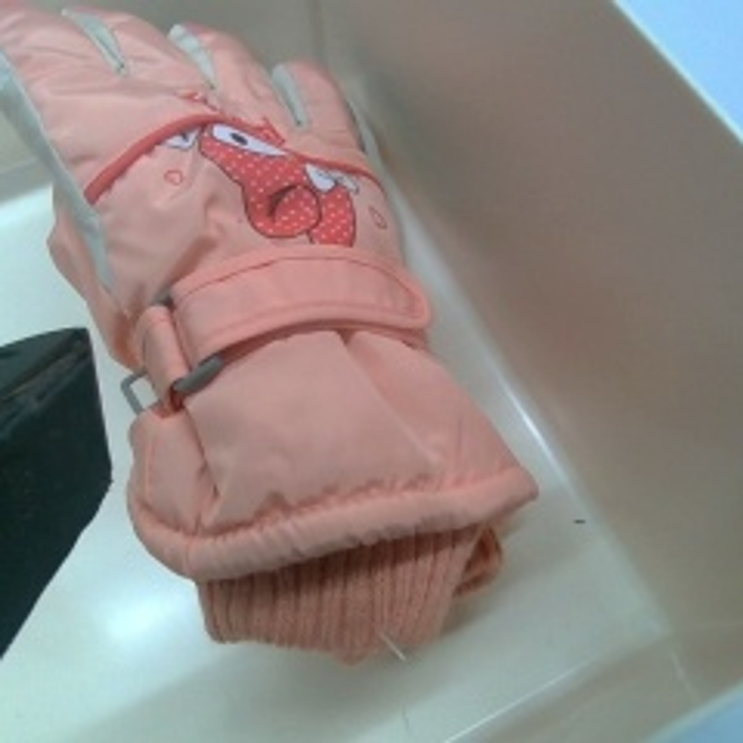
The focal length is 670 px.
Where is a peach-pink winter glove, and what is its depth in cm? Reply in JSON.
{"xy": [270, 345], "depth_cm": 14.0}
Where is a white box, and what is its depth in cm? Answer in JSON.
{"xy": [660, 311], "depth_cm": 15.7}
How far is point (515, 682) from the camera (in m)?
0.20
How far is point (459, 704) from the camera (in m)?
0.20
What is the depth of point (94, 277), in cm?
16.1
